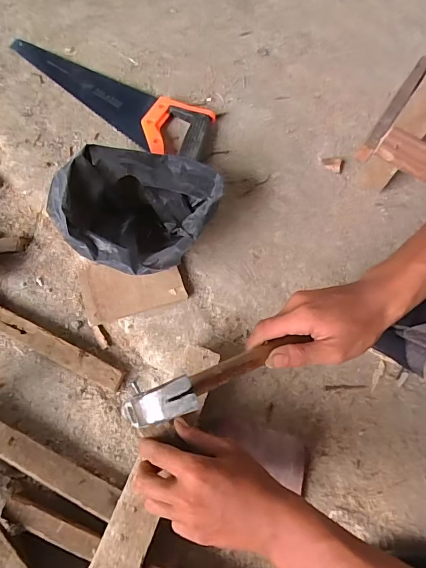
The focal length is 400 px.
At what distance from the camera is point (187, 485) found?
0.352m

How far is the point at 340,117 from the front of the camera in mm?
682

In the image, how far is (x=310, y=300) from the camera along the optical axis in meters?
0.396

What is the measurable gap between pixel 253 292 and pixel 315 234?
0.442 ft

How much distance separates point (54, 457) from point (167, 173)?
0.362 m

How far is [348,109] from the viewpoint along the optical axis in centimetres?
69.2

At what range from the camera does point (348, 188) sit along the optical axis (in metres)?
0.627

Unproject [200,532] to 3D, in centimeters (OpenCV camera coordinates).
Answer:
(-1.2, 21.0, 35.5)

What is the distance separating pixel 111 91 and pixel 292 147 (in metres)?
0.317

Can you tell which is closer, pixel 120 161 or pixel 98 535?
pixel 98 535

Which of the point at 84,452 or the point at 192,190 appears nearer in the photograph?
the point at 84,452

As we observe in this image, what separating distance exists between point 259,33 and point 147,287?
0.552 m

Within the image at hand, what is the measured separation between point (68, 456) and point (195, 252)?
0.297m

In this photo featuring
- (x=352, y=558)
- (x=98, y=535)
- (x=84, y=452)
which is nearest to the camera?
(x=352, y=558)

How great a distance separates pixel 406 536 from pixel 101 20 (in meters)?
0.904

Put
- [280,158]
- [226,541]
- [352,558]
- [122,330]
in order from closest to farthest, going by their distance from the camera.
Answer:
[352,558] < [226,541] < [122,330] < [280,158]

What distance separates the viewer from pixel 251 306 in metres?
0.539

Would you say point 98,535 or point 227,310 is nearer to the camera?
point 98,535

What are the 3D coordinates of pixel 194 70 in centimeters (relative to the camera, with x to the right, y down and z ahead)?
(-3.4, -37.5, 68.2)

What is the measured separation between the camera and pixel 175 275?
1.733 ft

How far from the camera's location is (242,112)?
2.203ft

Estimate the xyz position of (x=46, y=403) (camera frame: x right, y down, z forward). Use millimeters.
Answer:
(-204, 145, 485)

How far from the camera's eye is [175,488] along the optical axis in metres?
0.356
